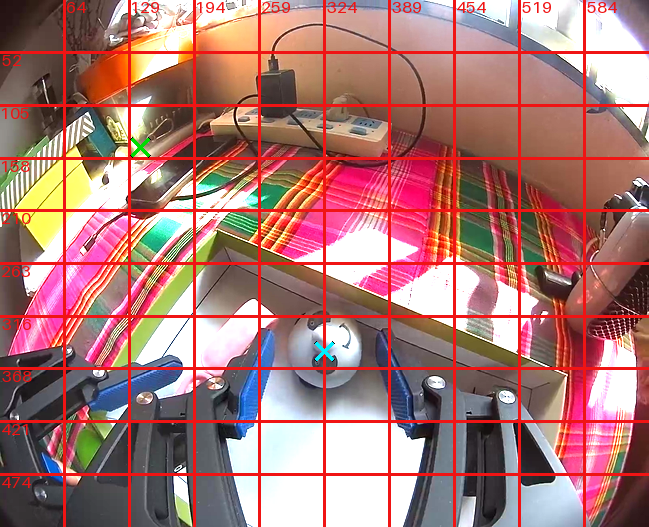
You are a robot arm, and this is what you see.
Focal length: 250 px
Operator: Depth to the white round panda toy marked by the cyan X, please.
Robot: 11.6 centimeters or so.
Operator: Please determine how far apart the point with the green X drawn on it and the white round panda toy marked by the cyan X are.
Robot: I'd say 46.4 centimeters.
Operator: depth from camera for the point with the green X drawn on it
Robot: Close to 31.7 centimeters.
